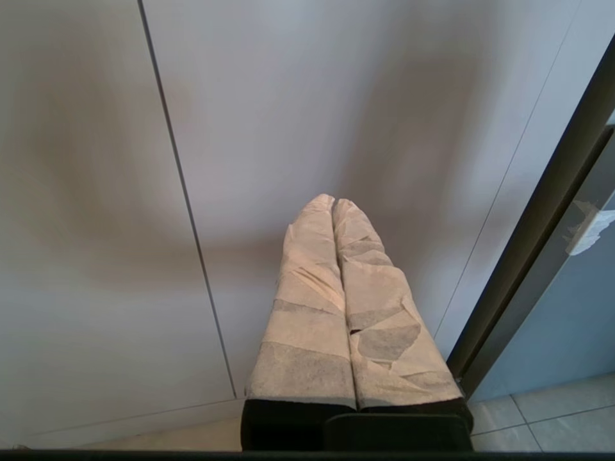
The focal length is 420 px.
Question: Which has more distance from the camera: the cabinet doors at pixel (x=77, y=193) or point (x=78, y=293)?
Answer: Point (x=78, y=293) is the more distant one.

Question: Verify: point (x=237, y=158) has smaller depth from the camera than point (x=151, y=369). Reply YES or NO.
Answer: YES

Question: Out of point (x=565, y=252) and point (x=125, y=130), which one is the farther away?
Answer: Point (x=565, y=252) sits farther back.

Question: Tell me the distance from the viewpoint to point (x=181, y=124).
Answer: Its depth is about 42.1 cm.

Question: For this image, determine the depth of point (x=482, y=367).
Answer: 92.0 cm or so.

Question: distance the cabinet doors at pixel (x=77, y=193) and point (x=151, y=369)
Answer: Best guess: 40.9 cm.

